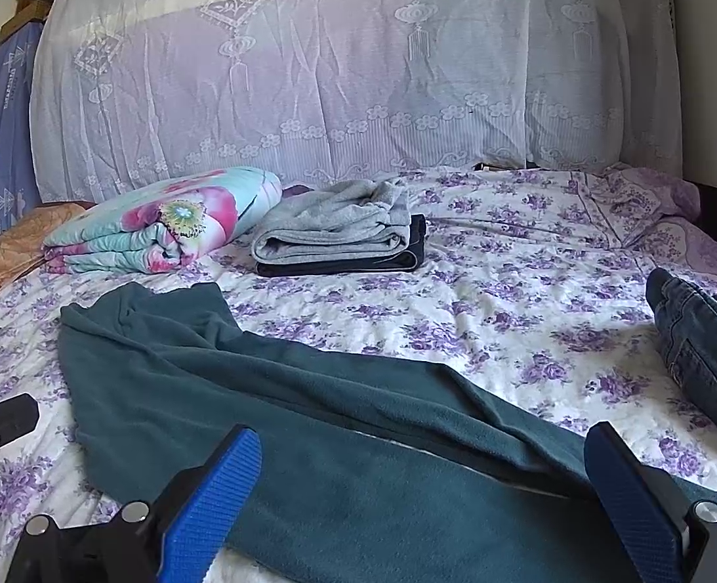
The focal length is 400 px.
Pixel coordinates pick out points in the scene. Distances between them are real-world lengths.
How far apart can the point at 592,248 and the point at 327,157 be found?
62.4 cm

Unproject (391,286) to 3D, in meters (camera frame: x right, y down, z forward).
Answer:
(0.041, -0.006, 0.510)

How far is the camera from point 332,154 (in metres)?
0.923

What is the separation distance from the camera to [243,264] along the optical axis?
0.637 metres

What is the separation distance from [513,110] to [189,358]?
0.780 m

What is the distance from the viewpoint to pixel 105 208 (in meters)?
0.739

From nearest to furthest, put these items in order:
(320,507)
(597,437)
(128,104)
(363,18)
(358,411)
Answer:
(597,437), (320,507), (358,411), (363,18), (128,104)

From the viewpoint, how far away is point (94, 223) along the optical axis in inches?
25.42

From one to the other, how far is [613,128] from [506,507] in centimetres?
90.4

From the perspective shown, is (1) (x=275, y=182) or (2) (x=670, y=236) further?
(1) (x=275, y=182)

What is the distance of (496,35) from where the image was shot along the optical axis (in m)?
0.725

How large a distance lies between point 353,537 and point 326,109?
900mm

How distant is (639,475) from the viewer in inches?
2.68

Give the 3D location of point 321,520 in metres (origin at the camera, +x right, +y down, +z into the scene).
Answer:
(-0.023, 0.116, 0.183)

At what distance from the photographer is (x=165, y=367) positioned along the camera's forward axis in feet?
1.076

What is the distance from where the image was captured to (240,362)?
0.314 m

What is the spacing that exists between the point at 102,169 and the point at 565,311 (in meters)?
1.205

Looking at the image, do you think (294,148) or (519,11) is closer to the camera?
(519,11)

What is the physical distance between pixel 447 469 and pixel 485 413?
0.196 feet

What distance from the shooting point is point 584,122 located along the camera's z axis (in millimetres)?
750

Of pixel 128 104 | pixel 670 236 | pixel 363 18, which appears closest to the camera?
pixel 670 236

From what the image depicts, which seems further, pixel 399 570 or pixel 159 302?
pixel 159 302

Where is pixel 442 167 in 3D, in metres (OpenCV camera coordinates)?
(0.176, -0.271, 0.839)
